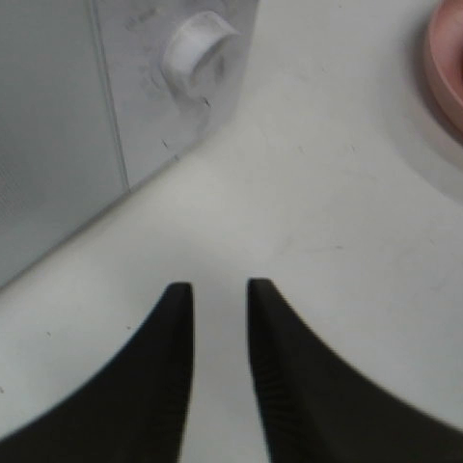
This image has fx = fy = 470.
the pink plate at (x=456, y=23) depth (from camera) (metres)	0.38
claw alignment to the pink plate (metres; use signs: + is right and down)	[+0.19, -0.08]
